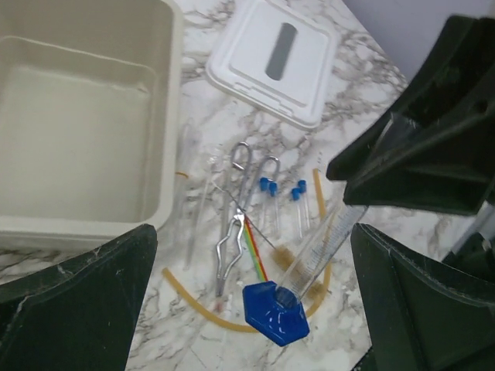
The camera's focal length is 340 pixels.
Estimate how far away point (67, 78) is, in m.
0.44
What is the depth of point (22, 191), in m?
0.37
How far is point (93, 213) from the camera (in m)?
0.39
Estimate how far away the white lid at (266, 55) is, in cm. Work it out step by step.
Real span ≈ 21.2 cm
Opposite edges: (222, 34), (327, 84)
Span in pixels = √((327 - 222)² + (84 - 34)²) = 116 px
Depth = focal length · real span / span in pixels = 340 · 21.2 / 116 = 62.1 cm
